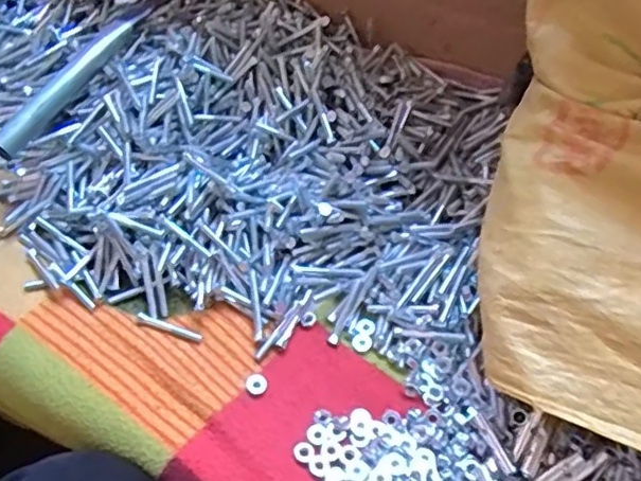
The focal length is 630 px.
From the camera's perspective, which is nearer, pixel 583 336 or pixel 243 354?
pixel 583 336

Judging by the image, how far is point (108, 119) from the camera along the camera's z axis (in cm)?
56.8

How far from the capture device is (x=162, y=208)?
52.1cm

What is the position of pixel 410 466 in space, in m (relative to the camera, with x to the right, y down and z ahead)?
(0.062, 0.156, 0.437)

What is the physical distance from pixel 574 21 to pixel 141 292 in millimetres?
390

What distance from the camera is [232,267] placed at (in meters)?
0.53

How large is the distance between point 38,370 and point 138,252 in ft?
0.40

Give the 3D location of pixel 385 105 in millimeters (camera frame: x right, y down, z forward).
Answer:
(61, -128, 601)

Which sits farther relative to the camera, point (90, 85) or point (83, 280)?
point (90, 85)

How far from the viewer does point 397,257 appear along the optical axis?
20.79 inches

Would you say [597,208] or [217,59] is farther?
[217,59]

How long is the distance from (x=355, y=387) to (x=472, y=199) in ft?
0.65

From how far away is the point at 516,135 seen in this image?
18.31 inches

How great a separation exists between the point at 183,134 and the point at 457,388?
1.065 ft

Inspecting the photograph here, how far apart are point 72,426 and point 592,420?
1.175 feet

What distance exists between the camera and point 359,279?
1.707 feet

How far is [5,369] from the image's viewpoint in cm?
47.3

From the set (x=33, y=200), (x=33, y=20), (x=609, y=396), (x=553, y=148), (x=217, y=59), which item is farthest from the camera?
(x=33, y=20)

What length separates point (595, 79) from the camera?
42.8cm

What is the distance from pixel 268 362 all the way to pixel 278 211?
131 mm

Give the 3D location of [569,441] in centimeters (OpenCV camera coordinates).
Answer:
(16.6, 13.4, 42.8)

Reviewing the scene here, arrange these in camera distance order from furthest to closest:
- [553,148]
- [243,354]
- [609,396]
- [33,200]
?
[33,200] > [243,354] > [553,148] > [609,396]

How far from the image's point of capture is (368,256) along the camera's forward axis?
539mm
